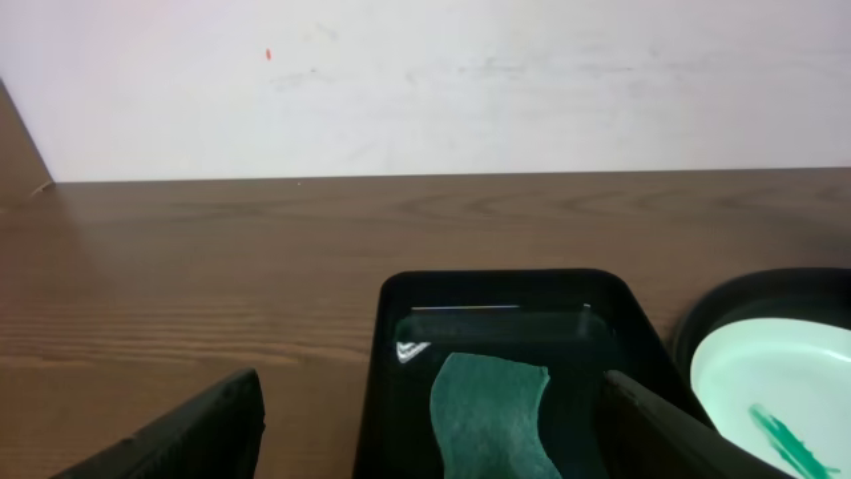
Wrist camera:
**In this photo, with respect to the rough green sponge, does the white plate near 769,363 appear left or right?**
right

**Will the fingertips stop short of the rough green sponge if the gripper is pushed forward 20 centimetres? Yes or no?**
no

